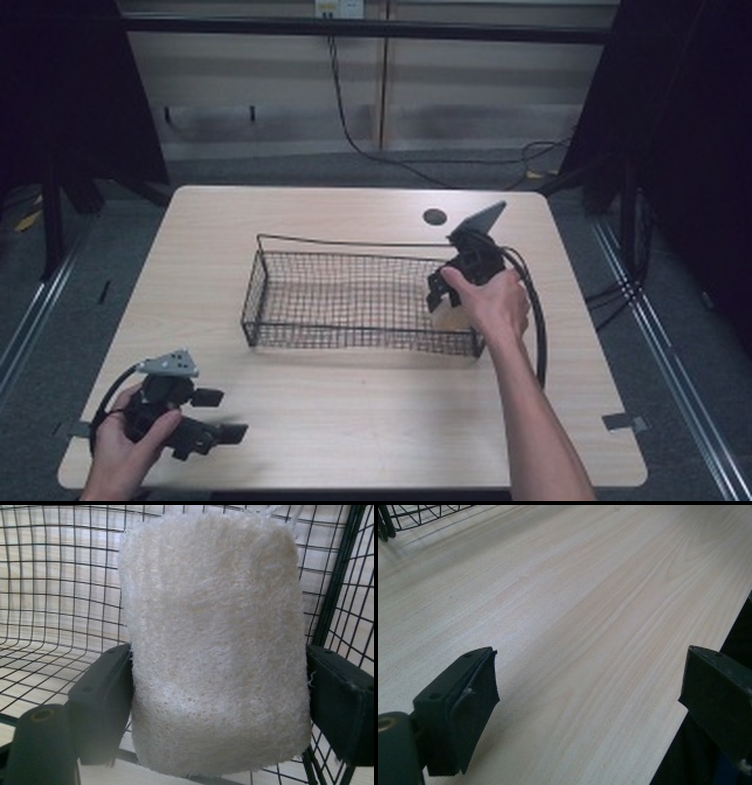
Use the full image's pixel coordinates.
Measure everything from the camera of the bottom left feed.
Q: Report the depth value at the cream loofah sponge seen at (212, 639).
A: 72 mm
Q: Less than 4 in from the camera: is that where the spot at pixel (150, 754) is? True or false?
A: True
